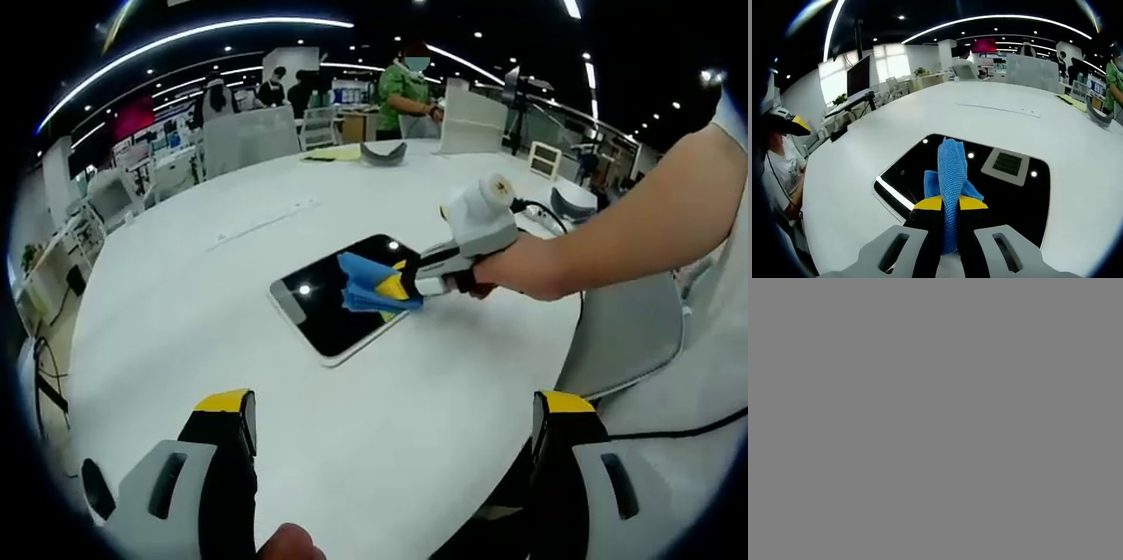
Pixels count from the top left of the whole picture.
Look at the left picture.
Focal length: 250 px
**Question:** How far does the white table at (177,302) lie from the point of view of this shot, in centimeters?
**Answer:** about 29.7 cm

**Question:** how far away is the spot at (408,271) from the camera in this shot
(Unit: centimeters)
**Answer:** about 29.4 cm

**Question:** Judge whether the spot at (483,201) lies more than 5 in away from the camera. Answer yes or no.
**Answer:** yes

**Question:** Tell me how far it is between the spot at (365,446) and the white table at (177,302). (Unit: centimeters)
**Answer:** about 36.1 cm

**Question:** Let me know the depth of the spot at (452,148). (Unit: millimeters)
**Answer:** about 1079 mm

